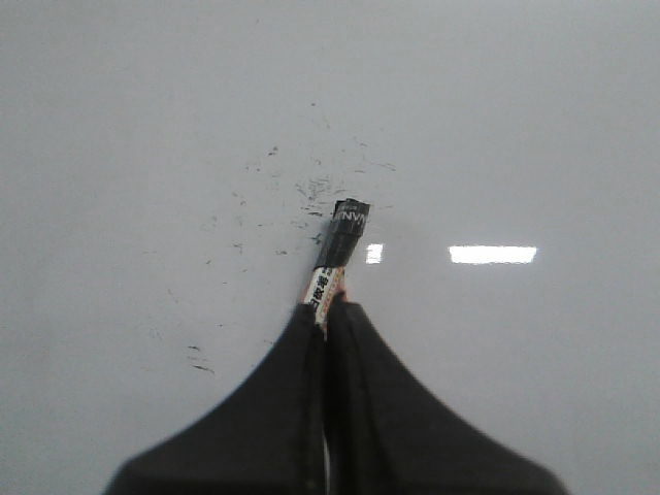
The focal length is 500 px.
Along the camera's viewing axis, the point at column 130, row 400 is 316 mm out.
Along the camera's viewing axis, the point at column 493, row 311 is 320 mm out.
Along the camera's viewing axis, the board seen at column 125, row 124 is 338 mm out.
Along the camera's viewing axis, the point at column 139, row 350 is 318 mm out.
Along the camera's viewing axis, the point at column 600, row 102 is 336 mm out.
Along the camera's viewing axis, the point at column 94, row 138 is 337 mm out.
